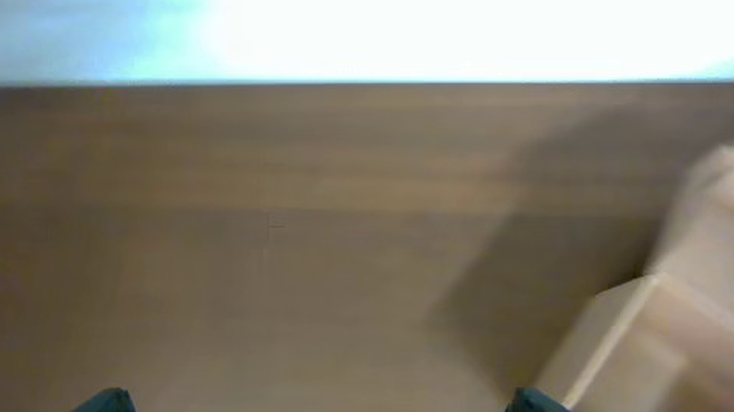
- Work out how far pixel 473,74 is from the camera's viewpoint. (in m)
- 0.553 metres.
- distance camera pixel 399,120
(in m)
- 0.543 metres.
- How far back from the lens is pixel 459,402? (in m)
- 0.445 metres.
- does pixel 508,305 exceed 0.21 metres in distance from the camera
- Yes.
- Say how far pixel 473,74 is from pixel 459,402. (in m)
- 0.335 metres.
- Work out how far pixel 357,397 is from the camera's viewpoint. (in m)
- 0.447 metres.
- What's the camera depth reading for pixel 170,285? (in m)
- 0.488 metres.
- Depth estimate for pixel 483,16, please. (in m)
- 0.470 metres.
